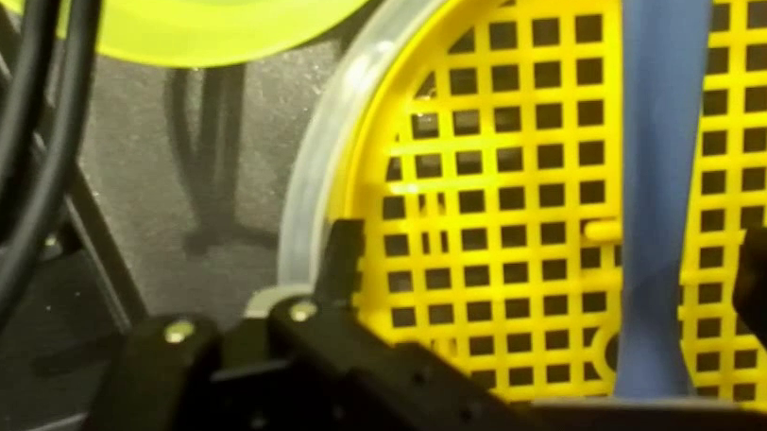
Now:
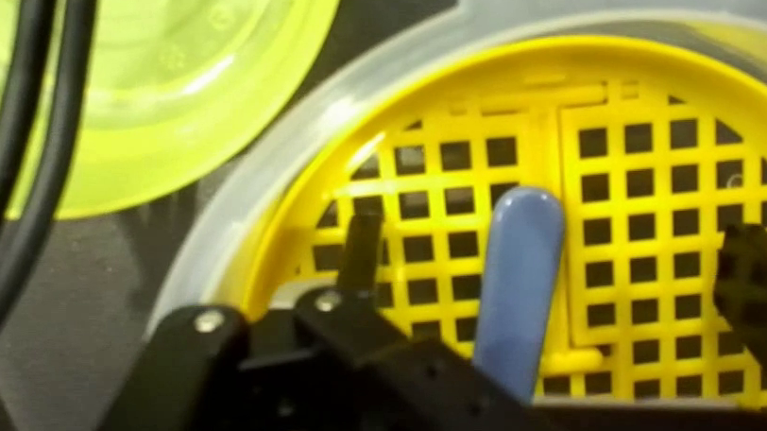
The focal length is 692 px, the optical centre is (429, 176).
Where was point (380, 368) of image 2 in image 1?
on the gripper
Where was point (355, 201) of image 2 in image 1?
[452, 79]
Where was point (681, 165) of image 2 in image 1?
[749, 44]
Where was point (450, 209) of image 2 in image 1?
[533, 81]
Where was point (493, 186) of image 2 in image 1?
[579, 61]
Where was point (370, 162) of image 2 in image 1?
[466, 38]
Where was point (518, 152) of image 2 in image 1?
[603, 29]
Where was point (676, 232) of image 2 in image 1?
[741, 108]
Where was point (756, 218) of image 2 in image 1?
out of view
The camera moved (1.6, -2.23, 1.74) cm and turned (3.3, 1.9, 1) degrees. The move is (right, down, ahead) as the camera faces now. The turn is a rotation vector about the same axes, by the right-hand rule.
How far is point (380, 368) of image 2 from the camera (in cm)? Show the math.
Same point in image 1: it moves with the camera, so can't triangulate
Depth ~ 9.2 cm
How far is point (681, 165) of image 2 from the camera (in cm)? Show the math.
Same point in image 1: (749, 44)
Lens distortion: small
With the camera's turn undone = (749, 44) rotated by (-3.3, -1.9, -1) degrees = (717, 81)
Shift in y = 81 - 165 = -84 px
Pixels from centre = 81 - 176 = -95 px
Depth = (focal length * move down - pixels from centre * move ahead) / shift = (692 * (-2.23) - (-95) * 1.74) / (-84) = (-1543.16 - (-165.3)) / (-84) = -1377.86 / (-84) = 16.4 cm
